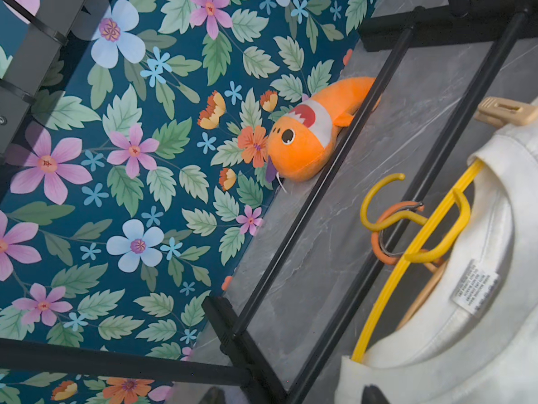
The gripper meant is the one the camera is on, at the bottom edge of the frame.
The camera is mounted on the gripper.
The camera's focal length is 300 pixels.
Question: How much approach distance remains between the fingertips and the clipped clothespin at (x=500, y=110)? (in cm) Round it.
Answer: 19 cm along the approach axis.

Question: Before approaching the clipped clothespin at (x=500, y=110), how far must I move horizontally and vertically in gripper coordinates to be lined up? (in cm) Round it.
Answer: The alignment correction needed for the clipped clothespin at (x=500, y=110) in the tool frame is 16 cm to the right and 6 cm up.

